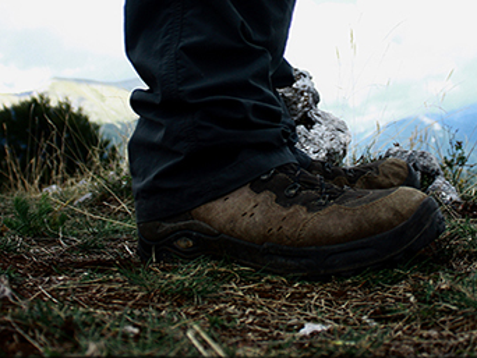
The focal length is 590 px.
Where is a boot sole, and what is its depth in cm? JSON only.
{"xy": [306, 257], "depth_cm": 59.3}
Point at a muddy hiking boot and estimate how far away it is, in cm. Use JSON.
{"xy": [300, 226], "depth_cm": 59.7}
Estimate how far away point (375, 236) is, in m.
0.587
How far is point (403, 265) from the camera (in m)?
0.594
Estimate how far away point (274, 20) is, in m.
0.637
